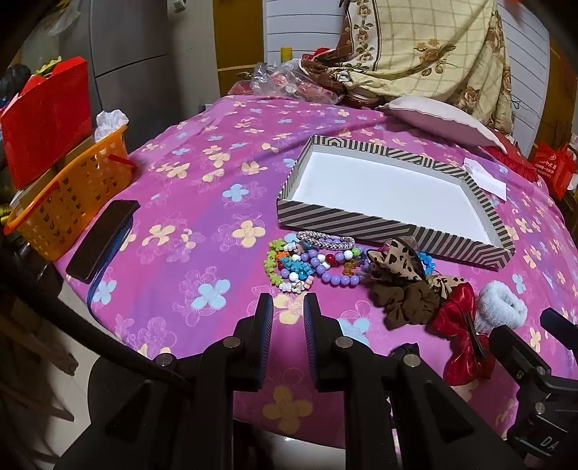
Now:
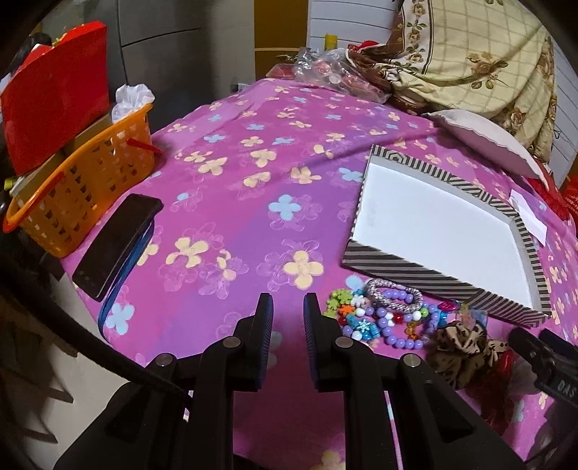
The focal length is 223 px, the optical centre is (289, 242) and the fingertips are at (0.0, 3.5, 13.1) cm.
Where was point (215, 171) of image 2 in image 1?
[181, 175]
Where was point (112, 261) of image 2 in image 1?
[98, 252]
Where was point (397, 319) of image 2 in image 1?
[329, 259]
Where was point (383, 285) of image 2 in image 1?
[317, 236]
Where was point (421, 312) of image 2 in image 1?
[352, 251]
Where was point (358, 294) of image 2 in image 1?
[291, 242]
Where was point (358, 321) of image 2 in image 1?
[292, 263]
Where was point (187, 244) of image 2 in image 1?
[158, 229]
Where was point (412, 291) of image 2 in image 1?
[345, 239]
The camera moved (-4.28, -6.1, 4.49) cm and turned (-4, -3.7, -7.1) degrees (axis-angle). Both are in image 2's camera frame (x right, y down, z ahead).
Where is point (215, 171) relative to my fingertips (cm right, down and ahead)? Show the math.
In image 1: (181, 175)
Lens distortion: too large to triangulate
Depth ≈ 30.6 cm
Right of the camera ≈ -10.9 cm
Down from the camera ≈ -10.5 cm
From the fingertips = (right, down, depth) - fingertips = (-10.9, -10.5, 30.6) - (0.0, 3.5, 13.1) = (-10.9, -14.0, 17.5) cm
Is that point where the fingertips would close? no
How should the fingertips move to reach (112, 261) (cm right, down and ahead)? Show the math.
In image 1: (98, 252)
Lens distortion: too large to triangulate
Depth ≈ 20.3 cm
Right of the camera ≈ -21.1 cm
Down from the camera ≈ 2.3 cm
From the fingertips = (right, down, depth) - fingertips = (-21.1, 2.3, 20.3) - (0.0, 3.5, 13.1) = (-21.1, -1.2, 7.2) cm
Is that point where the fingertips would close? no
